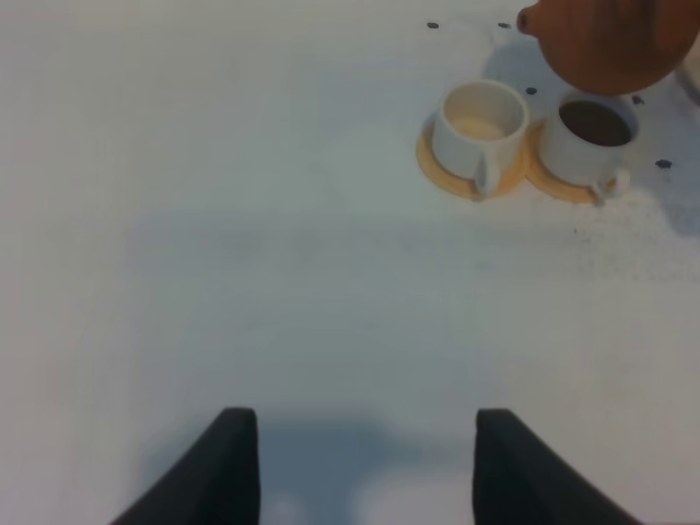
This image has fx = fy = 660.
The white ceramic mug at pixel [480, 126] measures 2.1 inches across.
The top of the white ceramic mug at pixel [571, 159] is 1.6 inches above the table.
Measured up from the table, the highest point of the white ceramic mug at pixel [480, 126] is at 1.8 inches.
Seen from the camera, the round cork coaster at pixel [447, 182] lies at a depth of 16.5 inches.
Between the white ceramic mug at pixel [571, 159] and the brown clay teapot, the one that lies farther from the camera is the white ceramic mug.
